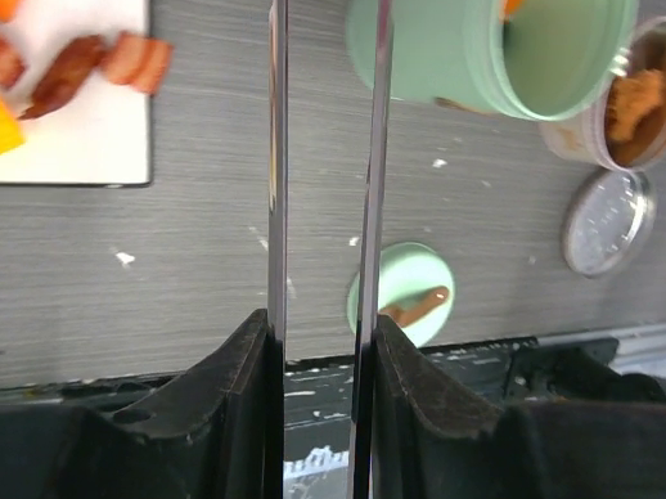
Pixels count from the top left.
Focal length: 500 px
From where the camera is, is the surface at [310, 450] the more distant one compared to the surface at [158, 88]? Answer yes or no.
yes
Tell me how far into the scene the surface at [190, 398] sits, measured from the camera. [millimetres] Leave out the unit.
81
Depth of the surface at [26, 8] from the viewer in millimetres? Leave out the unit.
280
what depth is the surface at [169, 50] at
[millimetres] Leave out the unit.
307
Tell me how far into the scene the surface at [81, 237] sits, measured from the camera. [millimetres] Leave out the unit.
345
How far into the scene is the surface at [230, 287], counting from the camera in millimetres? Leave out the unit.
409
